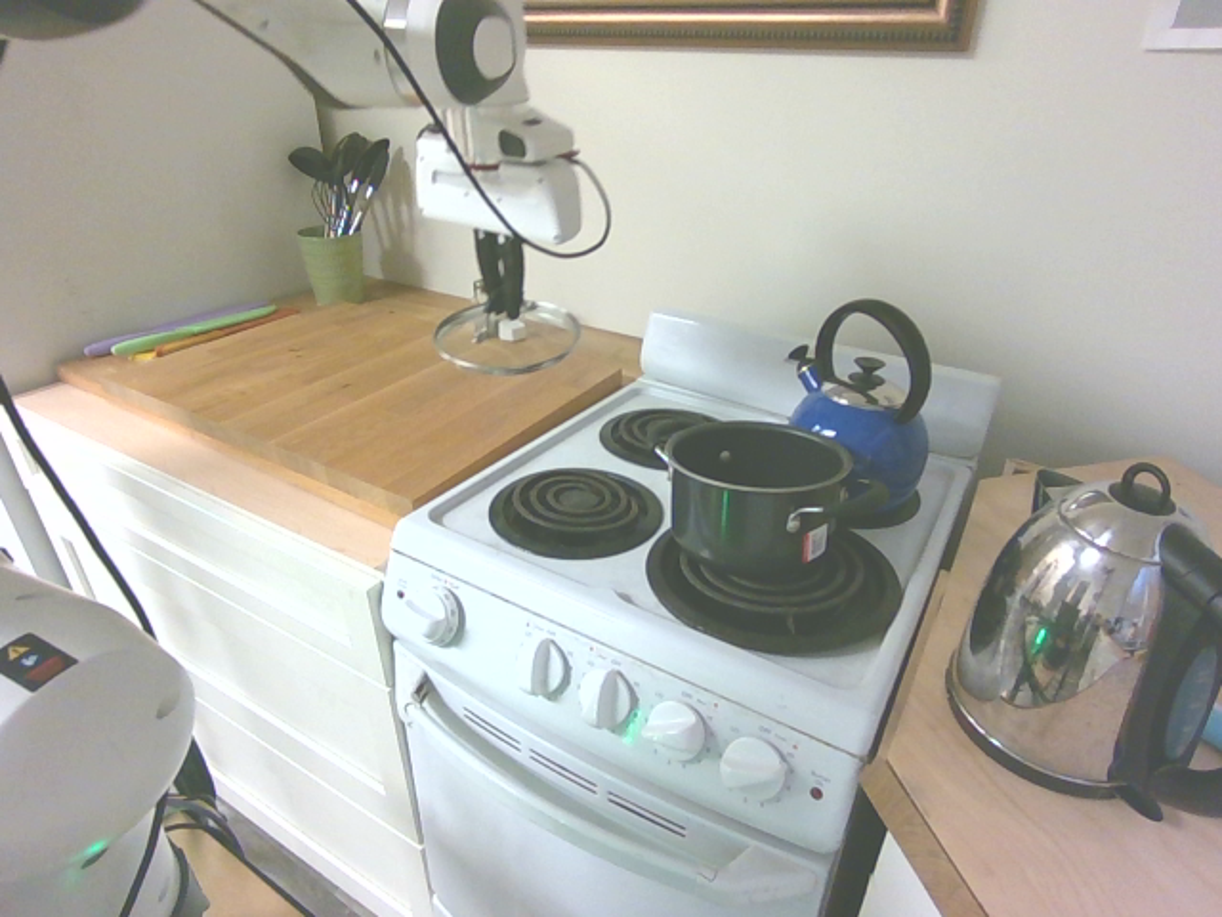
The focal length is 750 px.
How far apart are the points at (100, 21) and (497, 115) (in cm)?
45.9
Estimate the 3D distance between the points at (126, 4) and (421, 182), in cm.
54.3
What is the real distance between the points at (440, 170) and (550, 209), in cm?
15.4
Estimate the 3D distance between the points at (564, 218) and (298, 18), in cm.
26.6
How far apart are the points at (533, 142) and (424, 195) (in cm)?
18.3
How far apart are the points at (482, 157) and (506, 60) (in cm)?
9.7
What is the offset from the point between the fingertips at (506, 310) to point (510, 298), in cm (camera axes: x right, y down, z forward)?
0.7, -0.9, -2.0
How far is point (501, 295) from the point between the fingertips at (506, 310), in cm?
2.5
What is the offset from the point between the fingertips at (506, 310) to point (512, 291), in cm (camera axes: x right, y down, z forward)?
0.9, -1.6, -2.3
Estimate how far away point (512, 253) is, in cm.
79.3
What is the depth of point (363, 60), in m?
0.607
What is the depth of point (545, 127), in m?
0.712
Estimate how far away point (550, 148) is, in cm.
69.8
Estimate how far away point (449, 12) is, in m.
0.581
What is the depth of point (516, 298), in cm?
83.6
